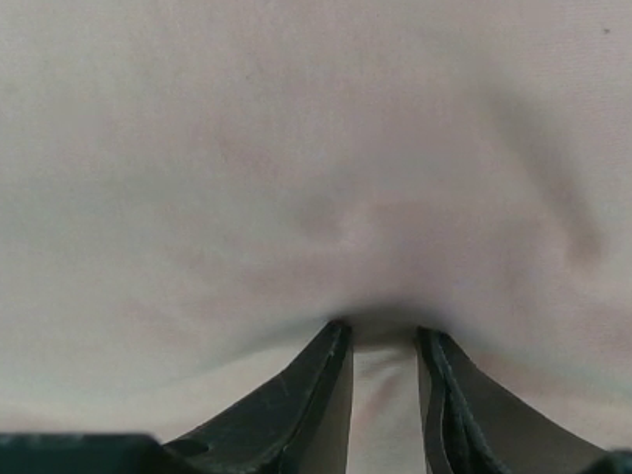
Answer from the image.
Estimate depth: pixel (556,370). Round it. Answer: 6in
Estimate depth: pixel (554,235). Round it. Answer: 5in
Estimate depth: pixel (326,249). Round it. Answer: 5in
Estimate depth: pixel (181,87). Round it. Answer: 5in
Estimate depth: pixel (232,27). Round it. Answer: 5in
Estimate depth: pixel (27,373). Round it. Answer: 7in
